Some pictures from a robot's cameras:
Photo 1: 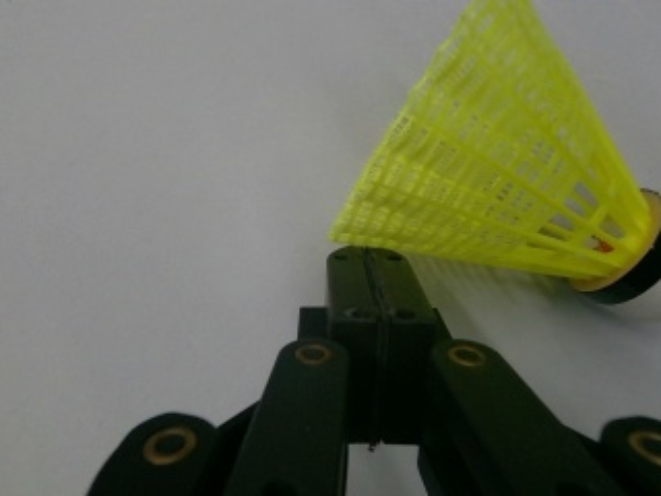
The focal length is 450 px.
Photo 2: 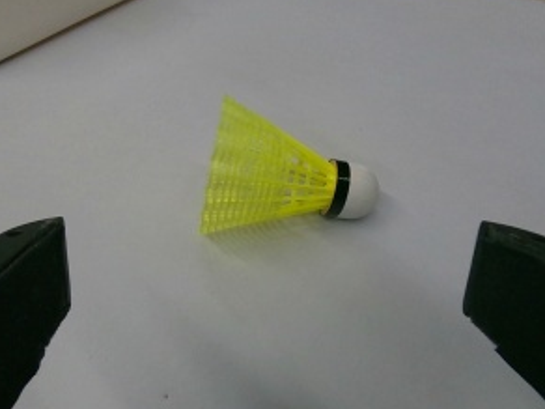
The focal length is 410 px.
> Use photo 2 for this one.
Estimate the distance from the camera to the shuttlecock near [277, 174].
17.8 cm
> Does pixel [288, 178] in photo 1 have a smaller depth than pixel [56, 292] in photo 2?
No
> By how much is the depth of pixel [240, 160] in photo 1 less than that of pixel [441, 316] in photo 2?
3.2 cm
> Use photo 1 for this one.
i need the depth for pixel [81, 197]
13.3 cm
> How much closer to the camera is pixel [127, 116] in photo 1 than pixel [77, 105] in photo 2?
13.8 cm
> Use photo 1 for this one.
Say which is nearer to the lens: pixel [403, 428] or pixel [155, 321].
Pixel [403, 428]
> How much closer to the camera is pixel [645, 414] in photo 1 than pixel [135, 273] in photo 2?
8.2 cm
